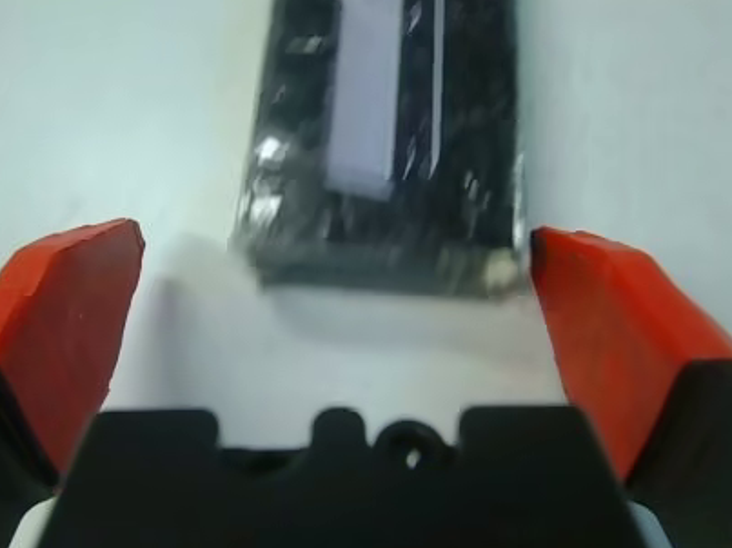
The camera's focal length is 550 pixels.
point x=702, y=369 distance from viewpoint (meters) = 0.075
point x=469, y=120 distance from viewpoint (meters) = 0.120
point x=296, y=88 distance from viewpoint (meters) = 0.122
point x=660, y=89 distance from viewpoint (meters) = 0.151
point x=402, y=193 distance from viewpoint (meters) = 0.114
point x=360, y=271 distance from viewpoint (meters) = 0.115
